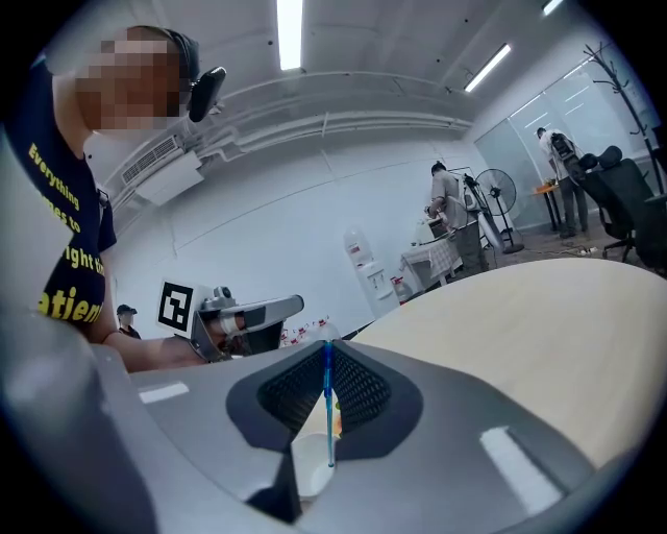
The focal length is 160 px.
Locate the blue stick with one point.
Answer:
[328,402]

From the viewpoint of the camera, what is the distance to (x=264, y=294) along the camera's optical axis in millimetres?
1924

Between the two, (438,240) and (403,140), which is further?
(403,140)

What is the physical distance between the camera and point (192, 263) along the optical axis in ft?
5.840

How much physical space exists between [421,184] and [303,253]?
2.325m

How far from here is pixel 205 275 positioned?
1.807 meters

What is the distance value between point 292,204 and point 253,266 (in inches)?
38.09

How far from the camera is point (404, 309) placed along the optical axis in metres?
0.641

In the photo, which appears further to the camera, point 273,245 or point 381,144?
point 381,144

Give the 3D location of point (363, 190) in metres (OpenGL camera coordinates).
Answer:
(0.442, 1.094, -2.201)

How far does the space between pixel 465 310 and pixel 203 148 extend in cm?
273.2

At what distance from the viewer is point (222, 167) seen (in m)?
1.892

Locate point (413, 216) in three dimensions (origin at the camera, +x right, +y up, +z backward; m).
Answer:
(1.269, 0.757, -2.302)

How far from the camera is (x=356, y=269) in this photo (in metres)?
2.011

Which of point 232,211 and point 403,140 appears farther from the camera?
point 403,140

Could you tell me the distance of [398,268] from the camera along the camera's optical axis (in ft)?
7.295

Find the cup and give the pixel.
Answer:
[310,463]

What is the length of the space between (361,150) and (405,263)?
1954 millimetres

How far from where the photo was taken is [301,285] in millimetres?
2006
